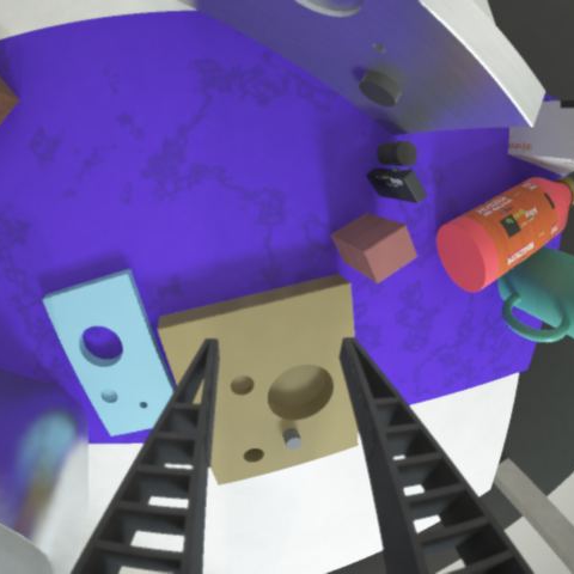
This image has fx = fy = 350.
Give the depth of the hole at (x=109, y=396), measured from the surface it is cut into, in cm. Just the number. 0.4
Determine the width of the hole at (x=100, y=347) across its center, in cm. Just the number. 3.3
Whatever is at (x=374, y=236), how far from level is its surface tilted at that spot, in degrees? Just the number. 89
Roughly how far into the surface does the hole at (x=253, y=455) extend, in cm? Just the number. 1.4
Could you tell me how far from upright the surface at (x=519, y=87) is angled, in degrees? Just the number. 90
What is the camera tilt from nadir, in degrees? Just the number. 24
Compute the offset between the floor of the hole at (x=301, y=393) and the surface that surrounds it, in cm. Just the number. 1.7
